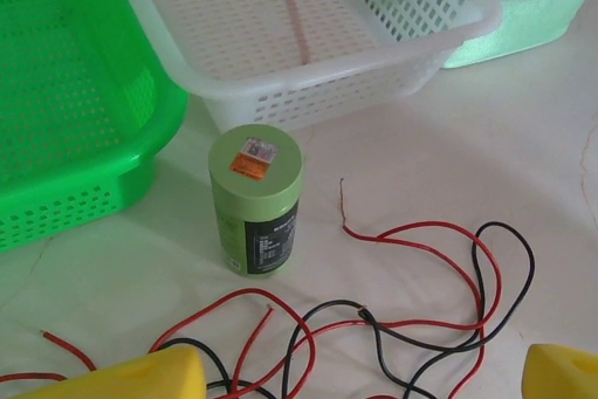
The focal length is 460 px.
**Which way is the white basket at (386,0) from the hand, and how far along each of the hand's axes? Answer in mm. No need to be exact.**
Right by 27 mm, up by 51 mm, forward by 431 mm.

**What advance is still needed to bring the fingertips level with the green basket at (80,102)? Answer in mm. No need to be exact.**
293 mm.

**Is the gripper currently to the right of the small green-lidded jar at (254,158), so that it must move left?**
Yes.

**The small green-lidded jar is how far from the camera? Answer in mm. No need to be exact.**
243 mm.

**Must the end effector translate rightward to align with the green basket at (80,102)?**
No.

